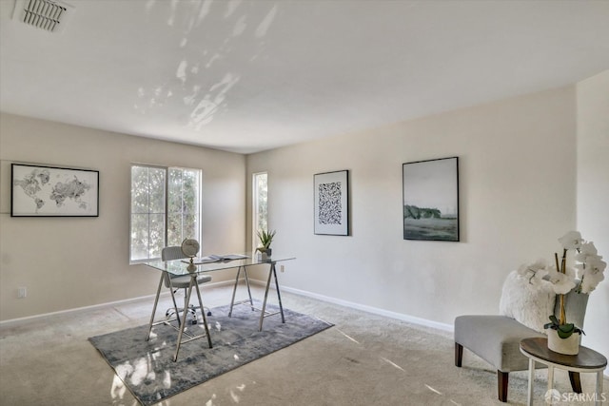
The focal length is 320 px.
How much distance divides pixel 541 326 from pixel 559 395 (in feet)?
1.53

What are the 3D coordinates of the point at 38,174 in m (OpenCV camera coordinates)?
(-3.18, -0.34, 3.85)

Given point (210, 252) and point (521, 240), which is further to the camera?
point (210, 252)

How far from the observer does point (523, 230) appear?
3076 mm

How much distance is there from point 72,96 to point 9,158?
1380 mm

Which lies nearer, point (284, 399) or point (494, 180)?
point (284, 399)

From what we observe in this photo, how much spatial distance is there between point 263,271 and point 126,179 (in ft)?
8.70

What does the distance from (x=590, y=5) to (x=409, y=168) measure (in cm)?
221

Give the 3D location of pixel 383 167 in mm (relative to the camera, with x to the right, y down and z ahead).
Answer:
(1011, -453, 4141)

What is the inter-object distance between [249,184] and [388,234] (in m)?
3.01

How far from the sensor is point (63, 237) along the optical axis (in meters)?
4.04

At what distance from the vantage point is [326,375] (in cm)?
258

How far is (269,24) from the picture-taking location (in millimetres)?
1937

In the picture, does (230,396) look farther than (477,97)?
No

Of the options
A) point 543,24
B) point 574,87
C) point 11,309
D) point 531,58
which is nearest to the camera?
point 543,24

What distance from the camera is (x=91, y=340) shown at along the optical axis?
3.18 metres

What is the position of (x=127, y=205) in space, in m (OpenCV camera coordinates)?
(-2.53, 0.04, 4.61)

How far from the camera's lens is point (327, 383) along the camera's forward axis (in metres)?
2.45

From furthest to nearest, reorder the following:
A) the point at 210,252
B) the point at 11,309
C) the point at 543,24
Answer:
the point at 210,252 → the point at 11,309 → the point at 543,24

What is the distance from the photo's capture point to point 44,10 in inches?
70.5

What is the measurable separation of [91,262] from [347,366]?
3.59 metres

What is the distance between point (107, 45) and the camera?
85.0 inches

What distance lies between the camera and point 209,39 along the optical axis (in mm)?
2092
